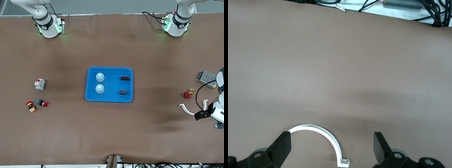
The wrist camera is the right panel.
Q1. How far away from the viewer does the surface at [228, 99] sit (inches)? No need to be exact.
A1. 14

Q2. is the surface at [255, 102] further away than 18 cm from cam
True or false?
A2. true

